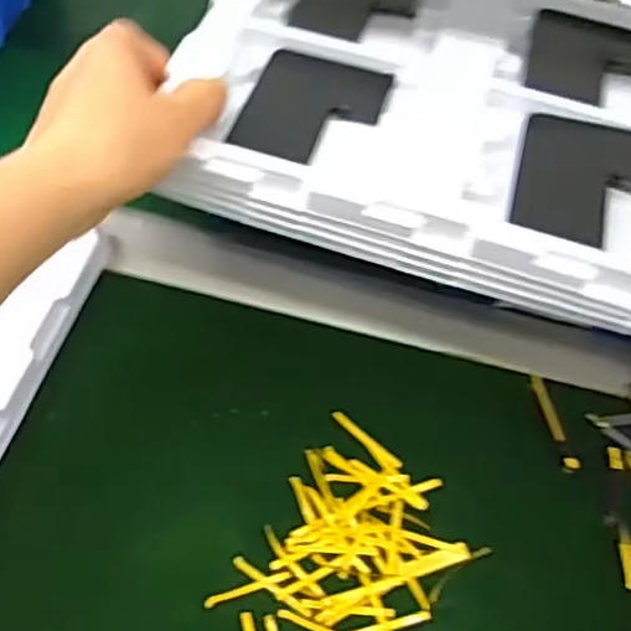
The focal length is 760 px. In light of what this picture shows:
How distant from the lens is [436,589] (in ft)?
1.114

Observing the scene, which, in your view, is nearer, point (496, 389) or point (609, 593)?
point (609, 593)

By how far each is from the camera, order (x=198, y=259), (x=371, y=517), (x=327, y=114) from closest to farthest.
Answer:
1. (x=371, y=517)
2. (x=327, y=114)
3. (x=198, y=259)

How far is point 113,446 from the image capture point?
0.344 meters

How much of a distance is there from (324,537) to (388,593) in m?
0.036

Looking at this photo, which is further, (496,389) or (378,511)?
(496,389)

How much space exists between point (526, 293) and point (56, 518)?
23.1 cm

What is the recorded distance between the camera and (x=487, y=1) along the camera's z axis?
45.8 centimetres

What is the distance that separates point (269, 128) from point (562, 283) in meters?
0.153

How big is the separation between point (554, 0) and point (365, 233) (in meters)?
0.224

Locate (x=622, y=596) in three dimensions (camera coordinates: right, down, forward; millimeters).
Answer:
(135, 126, 356)

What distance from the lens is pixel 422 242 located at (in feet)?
1.148

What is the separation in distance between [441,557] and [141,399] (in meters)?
0.157

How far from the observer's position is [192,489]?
1.126 feet

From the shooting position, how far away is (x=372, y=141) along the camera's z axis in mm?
377

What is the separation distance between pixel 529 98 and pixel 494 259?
4.78 inches

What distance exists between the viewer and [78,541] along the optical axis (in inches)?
12.36

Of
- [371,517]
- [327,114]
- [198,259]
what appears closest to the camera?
[371,517]

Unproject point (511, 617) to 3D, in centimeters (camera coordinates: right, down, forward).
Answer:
(8.4, 13.2, 34.1)

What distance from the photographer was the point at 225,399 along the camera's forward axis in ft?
1.244

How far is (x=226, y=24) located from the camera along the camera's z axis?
0.410m

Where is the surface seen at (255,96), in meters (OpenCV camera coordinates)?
(-0.031, -0.110, 0.387)

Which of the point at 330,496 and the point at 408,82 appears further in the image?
the point at 408,82
